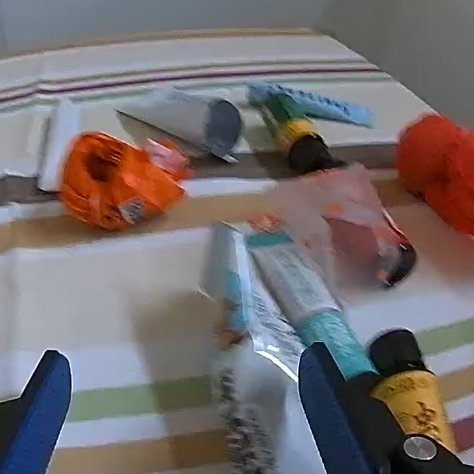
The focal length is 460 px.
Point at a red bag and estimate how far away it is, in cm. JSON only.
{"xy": [468, 197], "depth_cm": 18.5}
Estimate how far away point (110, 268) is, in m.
0.191
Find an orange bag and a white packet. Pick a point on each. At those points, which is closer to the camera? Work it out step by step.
Orange bag: pixel (114, 182), depth: about 19.2 cm
White packet: pixel (253, 416), depth: about 12.1 cm
Depths: 12.1 < 19.2
Closer: white packet
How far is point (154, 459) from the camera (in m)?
0.131
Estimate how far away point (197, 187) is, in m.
0.233
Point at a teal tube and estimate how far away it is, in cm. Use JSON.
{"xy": [310, 303], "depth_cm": 16.1}
